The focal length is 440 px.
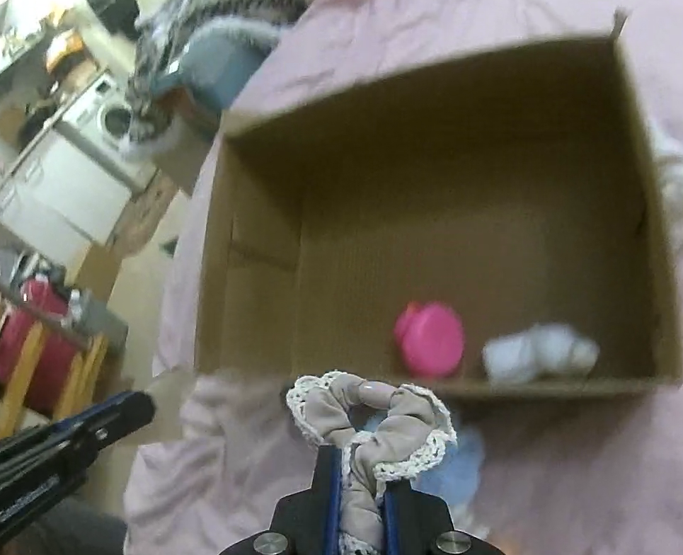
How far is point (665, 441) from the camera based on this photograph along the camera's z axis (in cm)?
16.9

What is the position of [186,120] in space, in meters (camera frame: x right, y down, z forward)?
(-0.244, -0.256, 0.633)

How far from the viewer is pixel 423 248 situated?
1.043 ft

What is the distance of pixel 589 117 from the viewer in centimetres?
24.2

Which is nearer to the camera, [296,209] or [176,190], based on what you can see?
[296,209]

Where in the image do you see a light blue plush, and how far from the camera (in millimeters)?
[458,462], 213 millimeters

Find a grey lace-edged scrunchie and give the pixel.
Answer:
(373, 419)

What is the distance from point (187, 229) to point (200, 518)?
35.8cm

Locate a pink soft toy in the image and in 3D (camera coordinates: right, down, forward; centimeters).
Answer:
[430,335], at (5.5, 3.6, 26.4)

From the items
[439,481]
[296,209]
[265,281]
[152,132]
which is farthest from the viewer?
[152,132]

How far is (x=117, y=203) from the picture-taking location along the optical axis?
8.642ft

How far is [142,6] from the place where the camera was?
8.671 feet

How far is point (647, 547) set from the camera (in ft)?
0.464

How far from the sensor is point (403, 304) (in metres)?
0.315

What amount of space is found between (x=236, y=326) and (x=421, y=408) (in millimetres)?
219

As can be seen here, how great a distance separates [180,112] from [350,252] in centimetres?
43.0

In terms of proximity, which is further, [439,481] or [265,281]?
[265,281]

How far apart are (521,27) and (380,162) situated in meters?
0.427

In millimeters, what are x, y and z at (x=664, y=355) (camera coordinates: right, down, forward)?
(146, 29, 155)

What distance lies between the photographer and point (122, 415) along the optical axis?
0.635 feet
